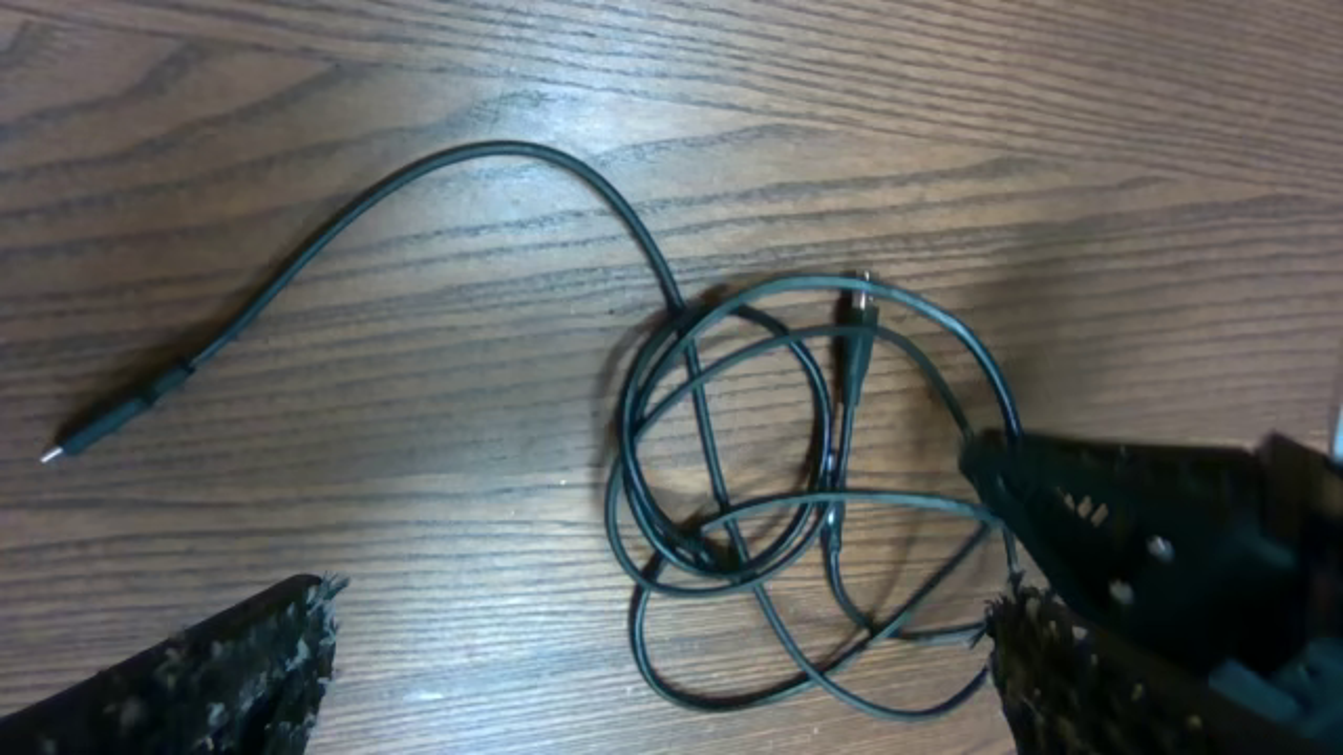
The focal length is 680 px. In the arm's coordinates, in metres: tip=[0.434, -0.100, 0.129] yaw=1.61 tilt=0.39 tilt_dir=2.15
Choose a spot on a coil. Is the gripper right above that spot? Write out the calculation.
Coil: pixel (766, 483)
Going straight down, the gripper lands at: (529, 381)
Gap right in the image ≈ 0.088 m
Gap up in the image ≈ -0.047 m
Image right, in the arm's axes = (cos(yaw), sin(yaw)) = (cos(1.61), sin(1.61)) = (-0.039, 0.999)
Image up, in the arm's axes = (-sin(yaw), cos(yaw)) = (-0.999, -0.039)
Move = gap right * image right + gap up * image up = 0.088 * (-0.039, 0.999) + (-0.047) * (-0.999, -0.039) = (0.044, 0.090) m
New position = tip + move = (0.434, -0.100) + (0.044, 0.090) = (0.478, -0.010) m
Distance to move = sqrt(0.044^2 + 0.090^2) = 0.100 m
Lined up (within 0.02 m)? 0.100 >= 0.02, so no
